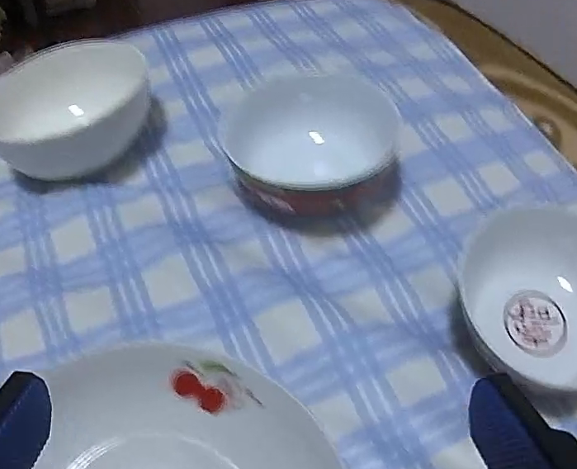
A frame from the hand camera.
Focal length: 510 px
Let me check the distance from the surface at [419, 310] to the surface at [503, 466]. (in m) 0.206 metres
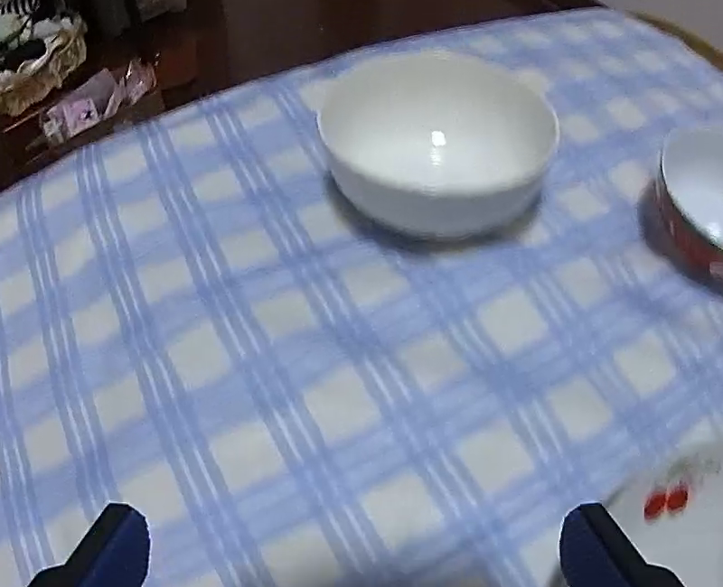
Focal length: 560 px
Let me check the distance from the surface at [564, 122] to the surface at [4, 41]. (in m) 1.117 metres
